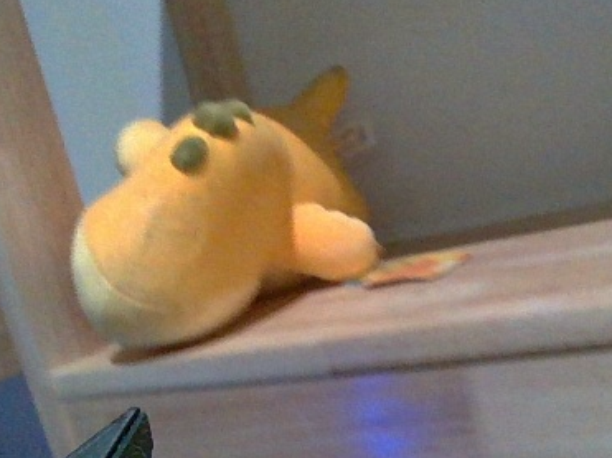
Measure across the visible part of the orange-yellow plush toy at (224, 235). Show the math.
Physical size ≈ 11.6 cm
Endpoints: (192, 110), (245, 311)
Size in pixels = sqrt((245 - 192)^2 + (311 - 110)^2) = 208 px
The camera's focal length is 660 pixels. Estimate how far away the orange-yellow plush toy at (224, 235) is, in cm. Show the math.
Distance = focal length * physical size / size in pixels = 660 * 11.6 / 208 = 36.8 cm
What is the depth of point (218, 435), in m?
0.349
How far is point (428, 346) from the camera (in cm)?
28.8
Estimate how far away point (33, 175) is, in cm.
38.9
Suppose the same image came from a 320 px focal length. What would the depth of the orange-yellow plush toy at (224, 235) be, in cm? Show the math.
Distance = focal length * physical size / size in pixels = 320 * 11.6 / 208 = 17.8 cm
